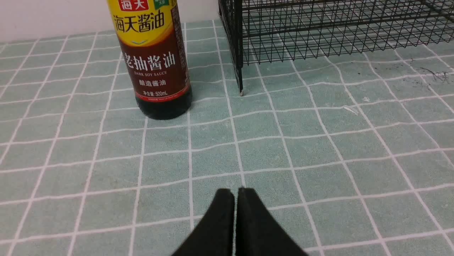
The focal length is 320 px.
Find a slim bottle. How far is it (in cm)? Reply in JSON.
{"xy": [154, 60], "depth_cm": 29.9}
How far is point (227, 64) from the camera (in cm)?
42.9
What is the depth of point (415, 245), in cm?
23.4
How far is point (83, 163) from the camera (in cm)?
30.5
